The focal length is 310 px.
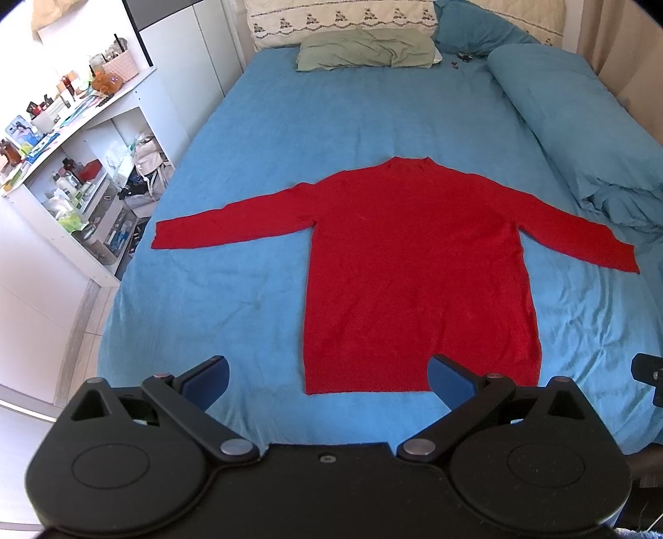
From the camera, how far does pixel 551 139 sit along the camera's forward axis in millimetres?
636

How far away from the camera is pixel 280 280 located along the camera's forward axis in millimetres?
599

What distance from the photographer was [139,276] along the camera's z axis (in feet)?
2.083

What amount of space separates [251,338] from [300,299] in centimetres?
11.6

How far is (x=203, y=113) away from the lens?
3.810ft

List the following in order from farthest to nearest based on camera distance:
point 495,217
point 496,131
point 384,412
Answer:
point 496,131 → point 495,217 → point 384,412

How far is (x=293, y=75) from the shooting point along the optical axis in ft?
3.537

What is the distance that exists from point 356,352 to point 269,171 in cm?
53.8

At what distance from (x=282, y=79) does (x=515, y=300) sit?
120.0 centimetres

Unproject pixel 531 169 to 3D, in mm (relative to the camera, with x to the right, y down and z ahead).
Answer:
(560, -333, 671)

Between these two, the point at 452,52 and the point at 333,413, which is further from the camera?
the point at 452,52

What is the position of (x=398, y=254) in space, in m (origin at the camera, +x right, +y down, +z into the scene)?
(0.136, -0.069, 0.592)

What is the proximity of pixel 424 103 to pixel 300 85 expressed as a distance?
1.627 ft

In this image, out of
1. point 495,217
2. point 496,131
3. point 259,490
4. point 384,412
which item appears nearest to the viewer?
point 259,490

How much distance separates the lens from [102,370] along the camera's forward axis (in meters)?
0.512

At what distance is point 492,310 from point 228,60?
172.8cm

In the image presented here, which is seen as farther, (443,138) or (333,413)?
(443,138)

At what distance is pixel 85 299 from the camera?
108.5 cm

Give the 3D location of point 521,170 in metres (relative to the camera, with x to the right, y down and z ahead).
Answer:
(0.526, -0.327, 0.675)

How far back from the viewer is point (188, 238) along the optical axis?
68.1 cm

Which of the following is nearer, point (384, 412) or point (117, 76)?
point (384, 412)

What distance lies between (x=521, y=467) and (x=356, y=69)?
1413 mm

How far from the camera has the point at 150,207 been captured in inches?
45.37
